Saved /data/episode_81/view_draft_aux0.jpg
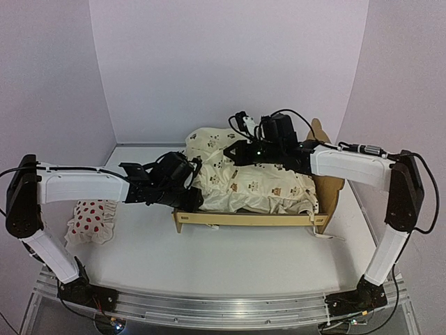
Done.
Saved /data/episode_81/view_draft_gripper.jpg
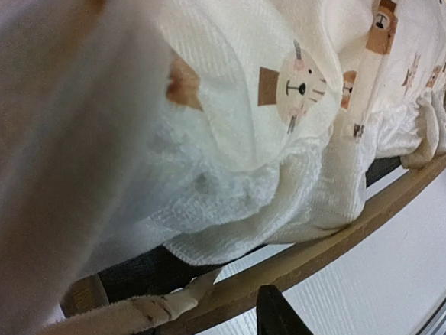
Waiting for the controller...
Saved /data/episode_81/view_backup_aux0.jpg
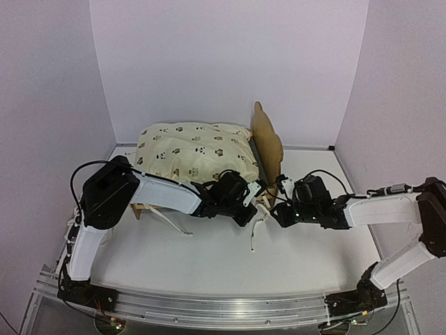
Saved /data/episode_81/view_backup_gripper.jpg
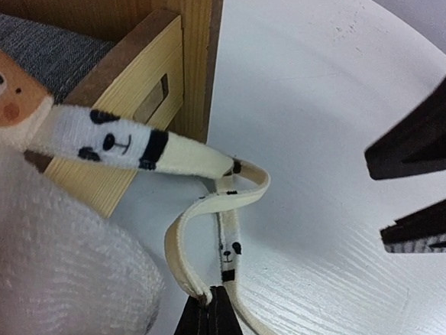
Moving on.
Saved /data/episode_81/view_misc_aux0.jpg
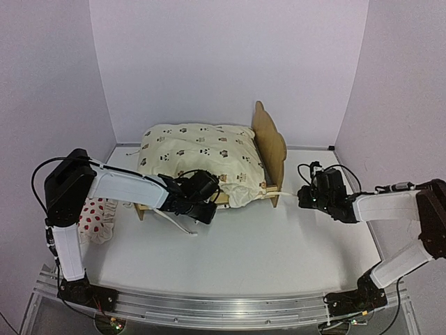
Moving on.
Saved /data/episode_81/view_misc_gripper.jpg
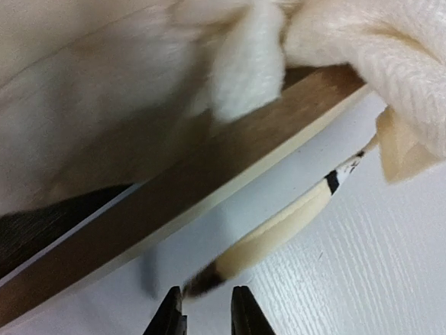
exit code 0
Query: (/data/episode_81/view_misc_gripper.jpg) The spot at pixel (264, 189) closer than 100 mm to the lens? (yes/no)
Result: No.
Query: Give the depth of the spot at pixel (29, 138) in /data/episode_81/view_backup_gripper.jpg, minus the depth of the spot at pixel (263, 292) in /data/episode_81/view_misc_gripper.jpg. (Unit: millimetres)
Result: -90 mm.
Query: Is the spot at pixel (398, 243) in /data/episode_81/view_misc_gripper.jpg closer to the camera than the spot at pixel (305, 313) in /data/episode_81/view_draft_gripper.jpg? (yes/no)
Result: Yes.
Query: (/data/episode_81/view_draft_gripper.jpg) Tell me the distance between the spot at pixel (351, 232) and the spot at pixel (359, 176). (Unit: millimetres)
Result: Around 35 mm.
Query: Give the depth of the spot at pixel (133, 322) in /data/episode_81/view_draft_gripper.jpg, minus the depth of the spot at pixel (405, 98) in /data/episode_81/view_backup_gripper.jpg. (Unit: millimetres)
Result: -149 mm.
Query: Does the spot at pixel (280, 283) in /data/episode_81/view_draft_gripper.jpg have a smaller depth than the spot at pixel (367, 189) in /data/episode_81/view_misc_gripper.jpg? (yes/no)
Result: Yes.
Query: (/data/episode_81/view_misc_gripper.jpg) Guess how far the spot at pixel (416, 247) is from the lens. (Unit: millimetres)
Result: Around 143 mm.
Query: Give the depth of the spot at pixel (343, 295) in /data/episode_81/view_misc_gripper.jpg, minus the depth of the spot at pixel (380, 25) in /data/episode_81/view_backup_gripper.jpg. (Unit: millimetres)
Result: -132 mm.
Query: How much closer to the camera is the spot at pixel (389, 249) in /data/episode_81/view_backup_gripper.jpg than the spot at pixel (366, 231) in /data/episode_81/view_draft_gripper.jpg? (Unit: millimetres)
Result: 83 mm.
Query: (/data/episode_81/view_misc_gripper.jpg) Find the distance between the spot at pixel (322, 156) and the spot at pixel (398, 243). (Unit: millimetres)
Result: Around 82 mm.
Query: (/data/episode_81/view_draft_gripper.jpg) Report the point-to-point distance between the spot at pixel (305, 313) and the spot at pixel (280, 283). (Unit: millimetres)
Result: Around 135 mm.
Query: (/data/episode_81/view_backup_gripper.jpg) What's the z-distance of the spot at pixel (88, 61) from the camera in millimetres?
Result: Around 84 mm.
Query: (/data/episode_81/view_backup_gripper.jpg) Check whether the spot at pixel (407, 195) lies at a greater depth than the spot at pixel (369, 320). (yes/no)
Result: Yes.
